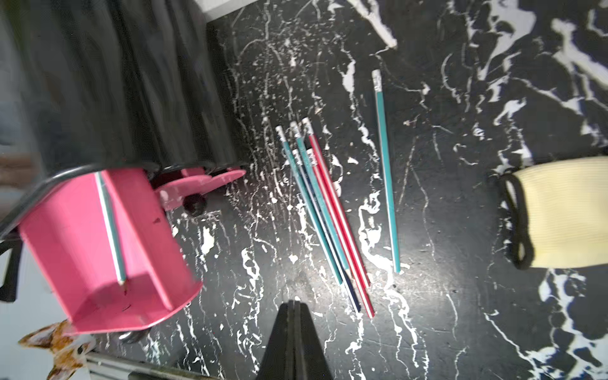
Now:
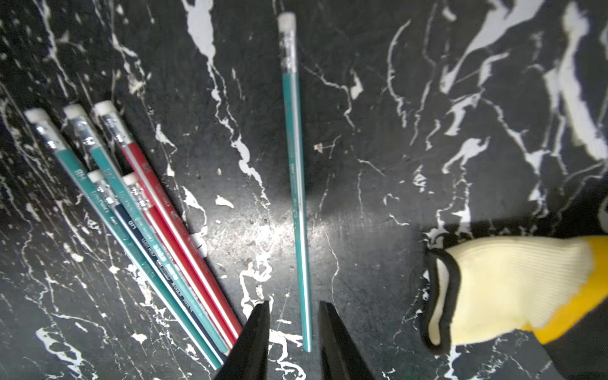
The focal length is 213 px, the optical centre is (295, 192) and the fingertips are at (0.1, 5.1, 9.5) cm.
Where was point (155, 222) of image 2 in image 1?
[317, 173]
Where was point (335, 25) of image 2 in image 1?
[410, 65]
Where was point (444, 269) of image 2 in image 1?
[513, 190]
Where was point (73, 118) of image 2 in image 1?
[293, 126]
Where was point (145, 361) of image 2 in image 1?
[293, 279]
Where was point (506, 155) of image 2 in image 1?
[544, 105]
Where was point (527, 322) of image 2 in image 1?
out of view
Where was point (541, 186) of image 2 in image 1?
[589, 122]
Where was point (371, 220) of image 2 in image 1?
[448, 163]
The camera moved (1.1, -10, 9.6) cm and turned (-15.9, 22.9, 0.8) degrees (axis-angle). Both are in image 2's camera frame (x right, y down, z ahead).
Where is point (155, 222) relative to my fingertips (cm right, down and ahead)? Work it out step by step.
Same point in image 1: (317, 173)
Lens distortion: small
Without the rotation = (317, 173) rotated by (15.9, -22.9, -0.8) degrees = (227, 108)
Shift in y = 108 - 222 = -114 px
Pixels from centre = 108 - 192 = -84 px
Depth = (focal length * move down - pixels from centre * move ahead) / shift = (213 * (-10) - (-84) * 9.6) / (-114) = (-2130 - (-806.4)) / (-114) = -1323.6 / (-114) = 11.6 cm
Right of the camera = (x - centre x) * depth / focal length = (155 - 295) * 11.6 / 213 = -7.6 cm
Down from the camera = (y - centre y) * depth / focal length = (222 - 192) * 11.6 / 213 = 1.6 cm
Offset = (right, down, depth) - fingertips = (-7.6, 1.6, 11.6) - (0.1, 5.1, 9.5) = (-7.7, -3.5, 2.1) cm
If I closed now, would that point be between the fingertips? no
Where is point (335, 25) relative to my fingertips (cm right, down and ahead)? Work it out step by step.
Same point in image 1: (410, 65)
Lens distortion: small, but non-square pixels can throw off triangulation
Estimated depth ≈ 9.0 cm
Right of the camera ≈ 1.7 cm
Down from the camera ≈ -6.6 cm
Offset = (right, down, depth) - fingertips = (1.7, -6.6, 9.0) - (0.1, 5.1, 9.5) = (1.6, -11.7, -0.5) cm
If I closed now, would that point be between the fingertips? no
